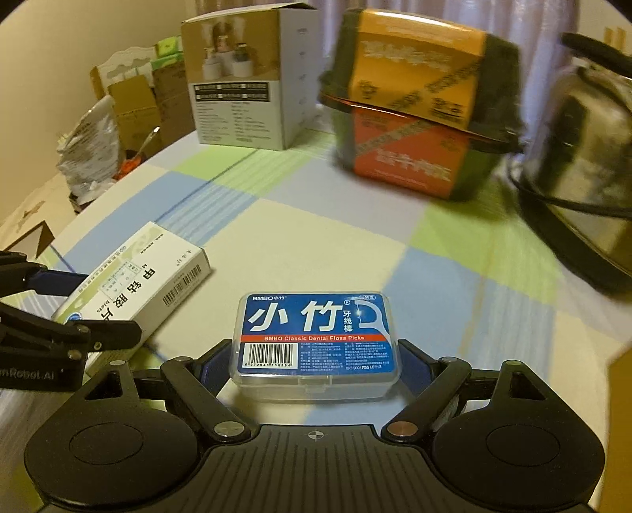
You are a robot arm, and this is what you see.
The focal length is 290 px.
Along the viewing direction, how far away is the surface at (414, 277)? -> 0.211 m
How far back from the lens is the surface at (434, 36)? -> 0.156 m
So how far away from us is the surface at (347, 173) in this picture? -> 0.303 m
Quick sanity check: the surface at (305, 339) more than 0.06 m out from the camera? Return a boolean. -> true
